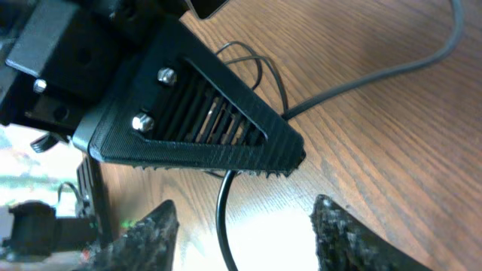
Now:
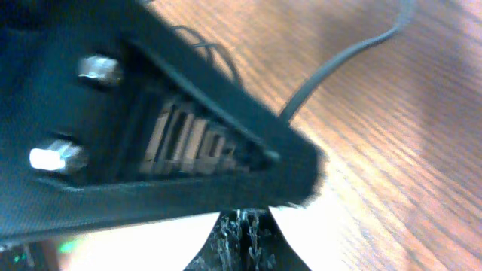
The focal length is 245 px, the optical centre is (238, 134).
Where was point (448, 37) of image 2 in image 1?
out of view
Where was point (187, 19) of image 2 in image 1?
[241, 36]
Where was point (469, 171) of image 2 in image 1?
out of view
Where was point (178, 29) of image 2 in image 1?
[232, 45]
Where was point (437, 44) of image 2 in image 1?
out of view
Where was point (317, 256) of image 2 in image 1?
hidden
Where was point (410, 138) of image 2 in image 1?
[447, 147]
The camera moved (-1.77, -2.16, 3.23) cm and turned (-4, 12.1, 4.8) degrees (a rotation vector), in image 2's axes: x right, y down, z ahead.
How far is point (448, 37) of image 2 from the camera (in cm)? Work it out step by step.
Same point in image 1: out of view, so can't triangulate
Depth by eye ≈ 22.3 cm
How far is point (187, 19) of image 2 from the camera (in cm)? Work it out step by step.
Same point in image 1: (241, 36)
Lens distortion: small
Without the rotation = (241, 36) rotated by (4, -12.1, -4.8) degrees = (178, 15)
Parallax in x = 178 - 187 = -9 px, too small to triangulate
Depth by eye ≈ 36.3 cm
